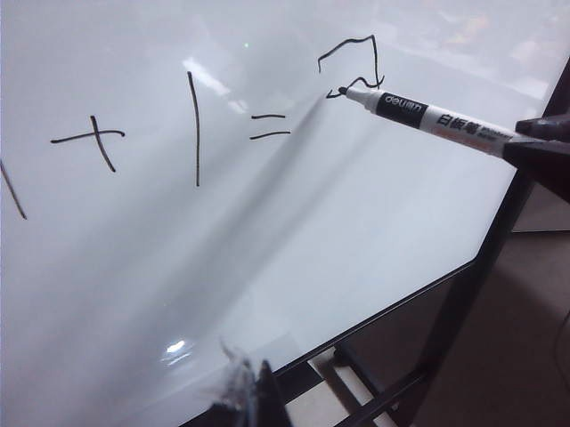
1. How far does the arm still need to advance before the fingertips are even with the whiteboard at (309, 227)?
Approx. 22.7 cm
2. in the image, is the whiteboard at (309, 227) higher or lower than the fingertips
Higher
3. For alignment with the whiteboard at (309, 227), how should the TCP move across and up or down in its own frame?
Right by 2.1 cm / down by 9.5 cm
